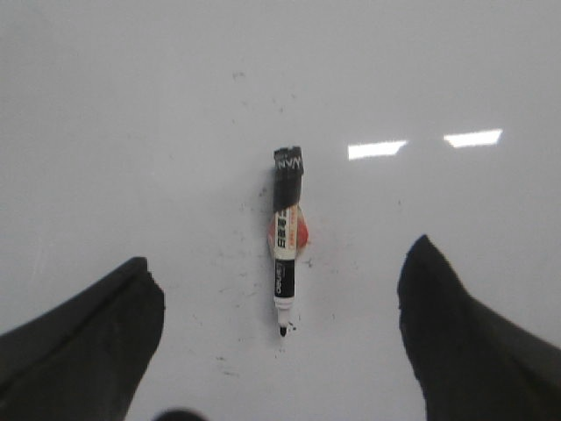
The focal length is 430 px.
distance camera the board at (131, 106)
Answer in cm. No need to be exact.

I'd say 34 centimetres.

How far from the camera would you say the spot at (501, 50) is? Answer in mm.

Roughly 318 millimetres.

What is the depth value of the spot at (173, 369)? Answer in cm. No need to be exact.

Close to 33 centimetres.

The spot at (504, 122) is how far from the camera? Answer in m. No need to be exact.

It's roughly 0.32 metres from the lens.

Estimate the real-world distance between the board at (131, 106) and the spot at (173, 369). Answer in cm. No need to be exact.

That's roughly 21 centimetres.

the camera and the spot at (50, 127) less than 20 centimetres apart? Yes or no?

No.

